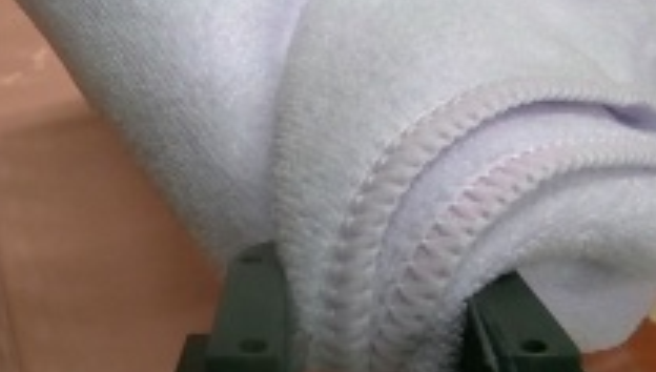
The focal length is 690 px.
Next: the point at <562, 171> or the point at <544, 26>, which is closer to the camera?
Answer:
The point at <562, 171>.
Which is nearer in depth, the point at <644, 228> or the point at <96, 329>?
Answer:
The point at <644, 228>.
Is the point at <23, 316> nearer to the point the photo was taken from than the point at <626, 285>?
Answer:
No.
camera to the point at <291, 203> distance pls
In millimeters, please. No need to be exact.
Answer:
97mm.
